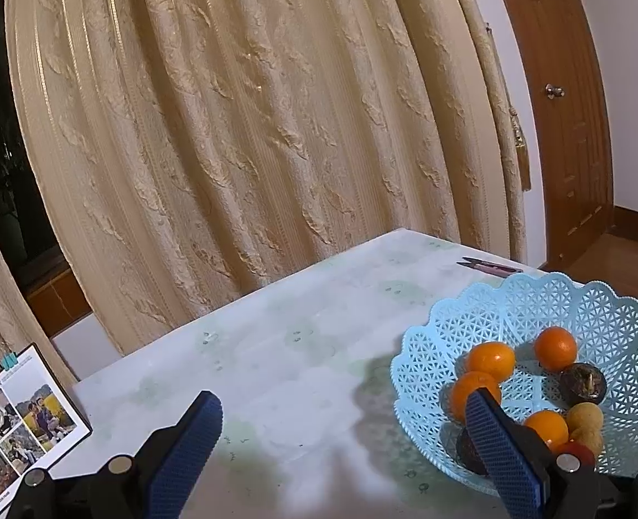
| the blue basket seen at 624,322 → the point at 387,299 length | 28 cm |
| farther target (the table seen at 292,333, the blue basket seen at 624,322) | the table |
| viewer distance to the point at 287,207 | 74 cm |
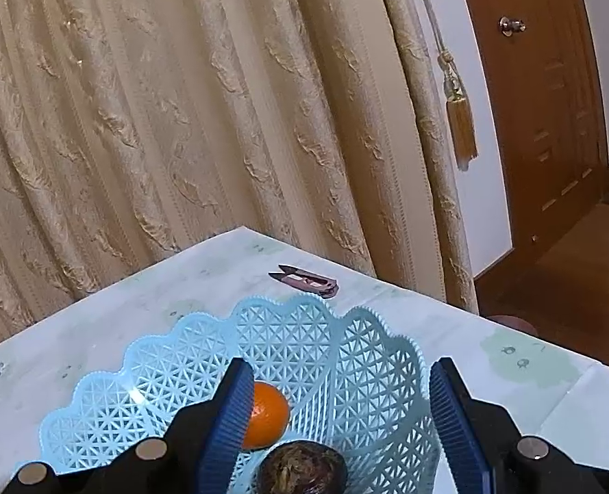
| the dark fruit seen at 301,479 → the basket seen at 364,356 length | 7 cm |
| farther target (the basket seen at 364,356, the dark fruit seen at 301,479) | the basket |
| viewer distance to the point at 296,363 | 24 cm |
